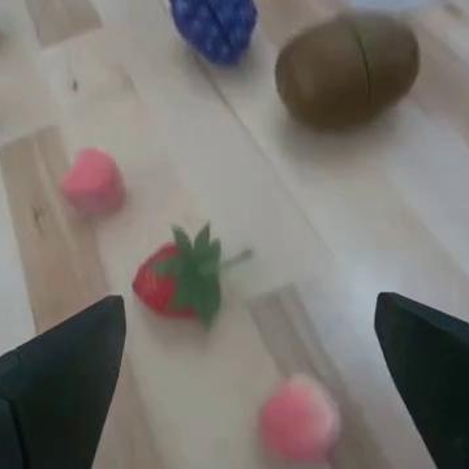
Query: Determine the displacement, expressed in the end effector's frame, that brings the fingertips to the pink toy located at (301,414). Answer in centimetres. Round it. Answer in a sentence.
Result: In the gripper frame, the offset from the fingertips to the pink toy located at (301,414) is 2 centimetres right, 5 centimetres down and 2 centimetres forward.
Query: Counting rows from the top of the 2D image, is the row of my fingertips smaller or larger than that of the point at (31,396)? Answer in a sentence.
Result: The row number is smaller for the fingertips.
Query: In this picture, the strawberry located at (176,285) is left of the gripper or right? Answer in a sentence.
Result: The side of the gripper that the strawberry located at (176,285) is on is the left.
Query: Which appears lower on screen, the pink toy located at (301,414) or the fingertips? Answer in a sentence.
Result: In the image, the pink toy located at (301,414) appears lower than the fingertips.
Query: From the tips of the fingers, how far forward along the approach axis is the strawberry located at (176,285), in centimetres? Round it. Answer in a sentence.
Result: The fingertips would come level with the strawberry located at (176,285) after a forward move of 5 centimetres.
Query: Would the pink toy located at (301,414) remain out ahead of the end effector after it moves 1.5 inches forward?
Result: No.
